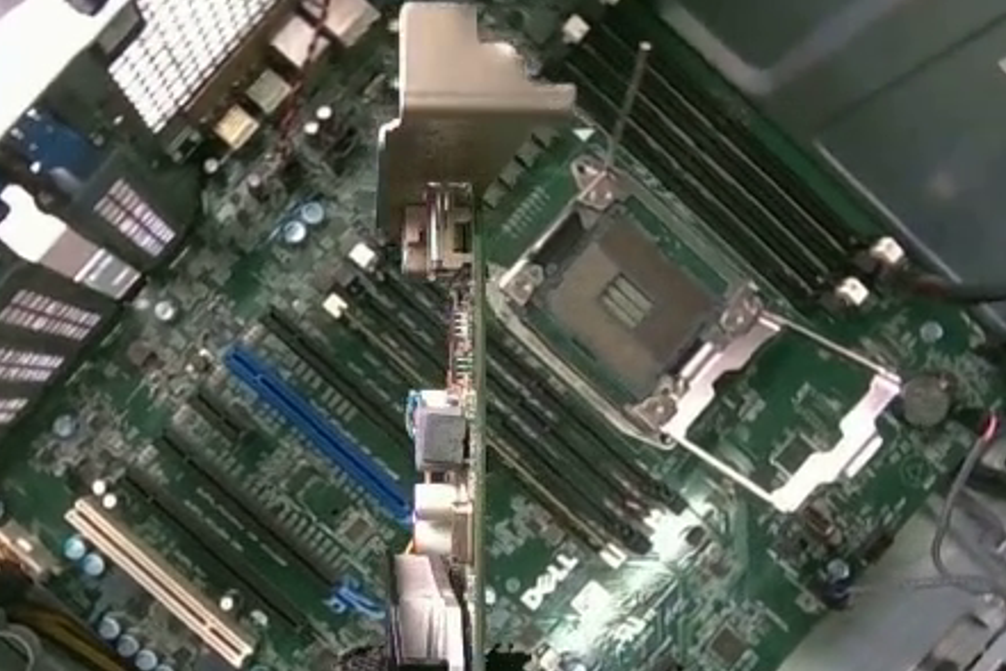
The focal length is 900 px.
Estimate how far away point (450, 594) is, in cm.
14.5
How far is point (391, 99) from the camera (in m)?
0.345
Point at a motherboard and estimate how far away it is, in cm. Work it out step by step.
Location: (215, 478)
Opposite edges: (203, 187), (781, 659)
Span in pixels = sqrt((781 - 203)^2 + (659 - 187)^2) = 746 px
True span ≈ 29.2 cm
Distance from the camera = focal length * true span / span in pixels = 900 * 29.2 / 746 = 35.2 cm
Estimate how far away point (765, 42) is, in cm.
32.2
